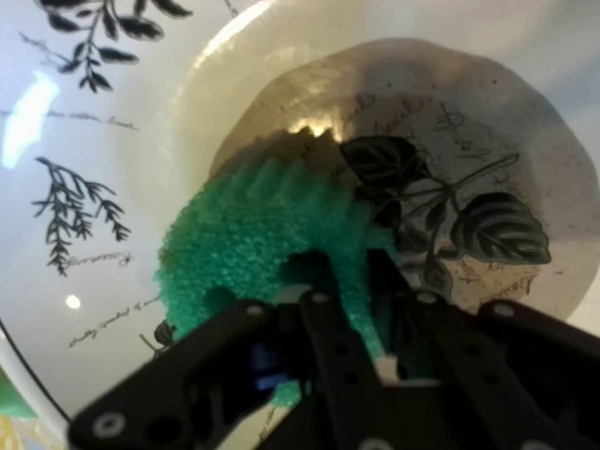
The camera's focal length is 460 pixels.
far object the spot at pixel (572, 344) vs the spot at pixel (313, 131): the spot at pixel (313, 131)
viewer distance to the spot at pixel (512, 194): 16.9 cm
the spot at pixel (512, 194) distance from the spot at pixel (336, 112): 6.9 cm
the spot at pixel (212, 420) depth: 10.0 cm
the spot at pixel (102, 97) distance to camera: 18.3 cm
